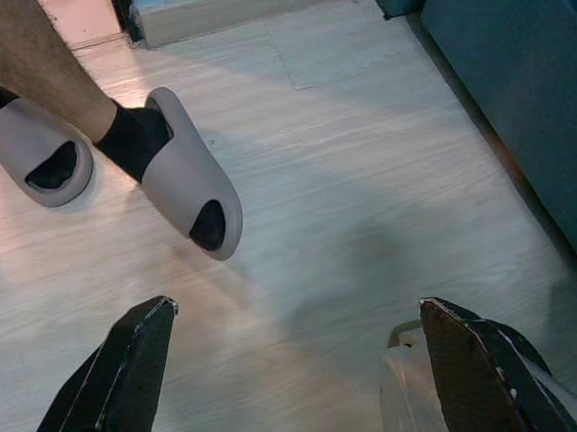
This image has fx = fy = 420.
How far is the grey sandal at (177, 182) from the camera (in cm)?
53.8
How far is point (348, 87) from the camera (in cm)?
69.5
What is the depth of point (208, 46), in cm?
71.7
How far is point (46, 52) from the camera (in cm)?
41.6
